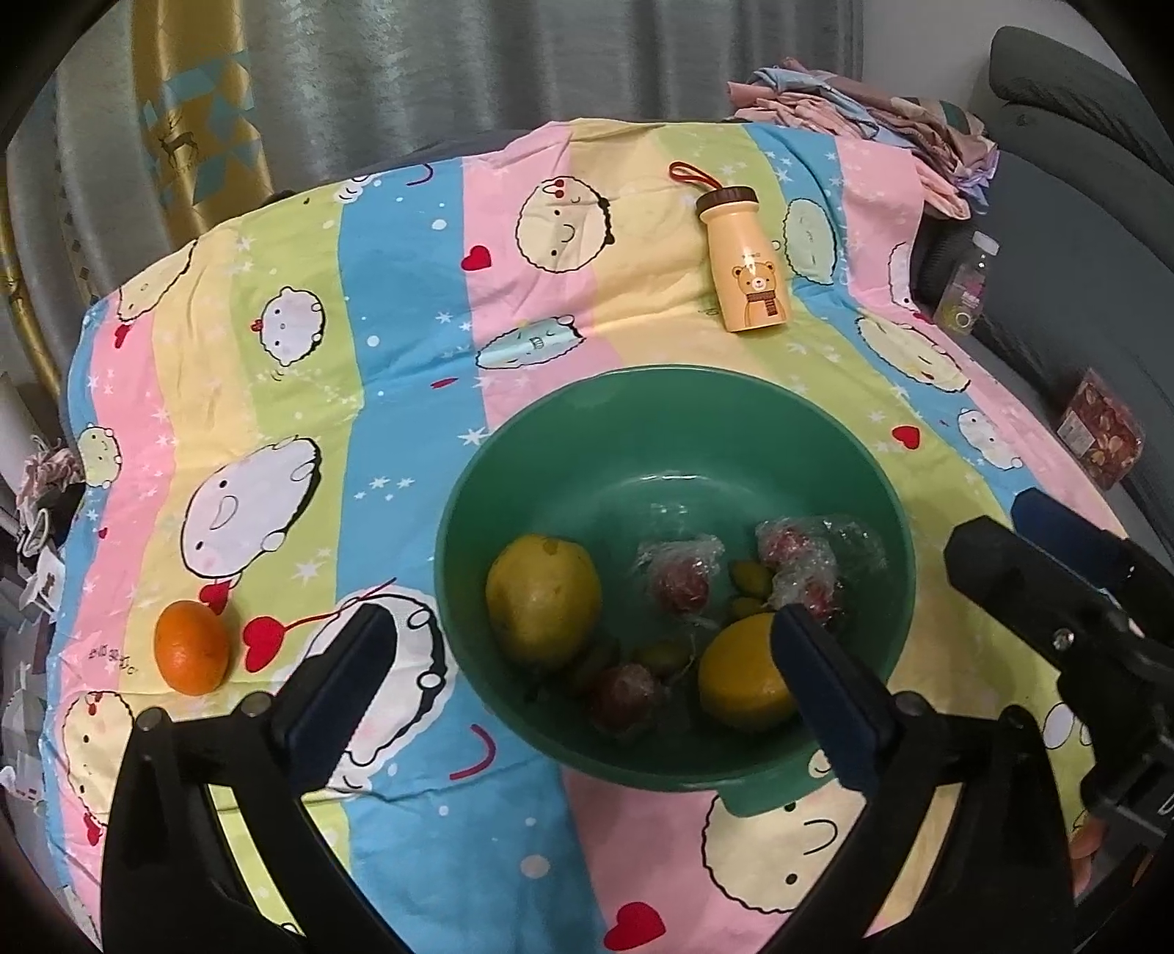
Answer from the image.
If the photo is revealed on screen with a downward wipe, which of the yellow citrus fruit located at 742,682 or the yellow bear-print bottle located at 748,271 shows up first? the yellow bear-print bottle
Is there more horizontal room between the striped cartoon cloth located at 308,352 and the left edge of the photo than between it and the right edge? no
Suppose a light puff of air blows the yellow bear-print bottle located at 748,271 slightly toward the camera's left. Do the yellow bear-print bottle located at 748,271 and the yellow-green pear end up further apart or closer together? closer together
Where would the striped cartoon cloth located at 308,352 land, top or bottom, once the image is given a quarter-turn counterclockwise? bottom
